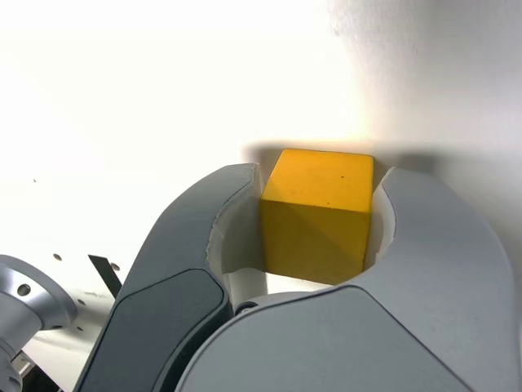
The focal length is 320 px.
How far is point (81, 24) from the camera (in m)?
0.141
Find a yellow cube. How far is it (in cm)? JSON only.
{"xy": [316, 199], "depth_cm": 10.8}
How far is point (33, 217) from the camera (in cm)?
25.2
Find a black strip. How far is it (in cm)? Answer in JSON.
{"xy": [100, 263], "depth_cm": 26.1}
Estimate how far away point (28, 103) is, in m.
0.180
